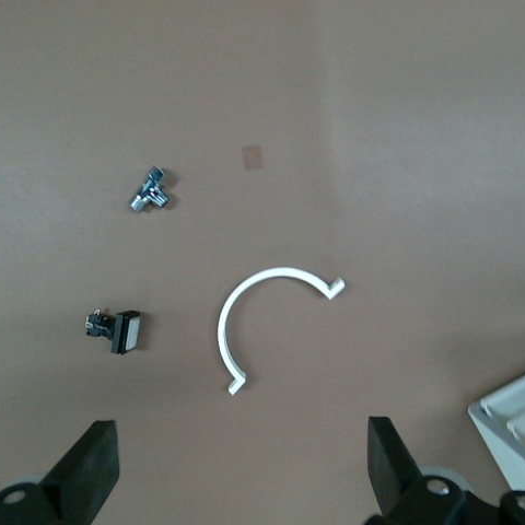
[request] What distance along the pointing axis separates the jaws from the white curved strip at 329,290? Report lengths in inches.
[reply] Still 14.2 in.
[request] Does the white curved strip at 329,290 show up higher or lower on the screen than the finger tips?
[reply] In the image, the white curved strip at 329,290 appears higher than the finger tips.
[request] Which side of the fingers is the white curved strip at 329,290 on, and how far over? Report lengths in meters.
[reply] Something like 0.082 m to the right.
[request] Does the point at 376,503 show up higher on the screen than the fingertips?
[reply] No.
